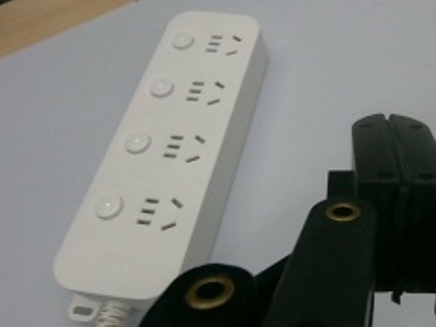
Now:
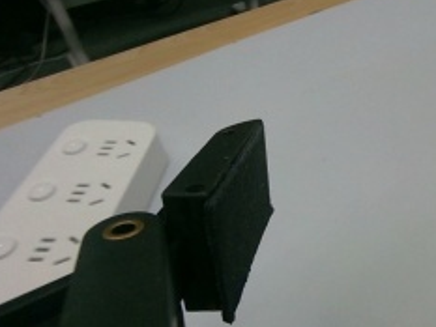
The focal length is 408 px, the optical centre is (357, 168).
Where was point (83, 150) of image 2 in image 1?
[192, 45]
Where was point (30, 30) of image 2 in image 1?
out of view
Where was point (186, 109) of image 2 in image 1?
out of view
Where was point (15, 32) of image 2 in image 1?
out of view
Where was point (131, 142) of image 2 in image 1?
[237, 39]
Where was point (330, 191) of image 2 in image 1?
[434, 100]
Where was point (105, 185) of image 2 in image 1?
[219, 85]
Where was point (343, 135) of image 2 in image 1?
out of view
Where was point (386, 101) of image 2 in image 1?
out of view
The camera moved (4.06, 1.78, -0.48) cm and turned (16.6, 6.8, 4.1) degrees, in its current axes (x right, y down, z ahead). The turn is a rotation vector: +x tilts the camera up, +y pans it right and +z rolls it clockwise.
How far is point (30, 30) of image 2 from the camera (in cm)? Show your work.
Match in image 1: out of view, so can't triangulate
Estimated depth: about 148.1 cm
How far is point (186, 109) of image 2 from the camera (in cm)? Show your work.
Match in image 1: out of view, so can't triangulate
Estimated depth: about 37.3 cm
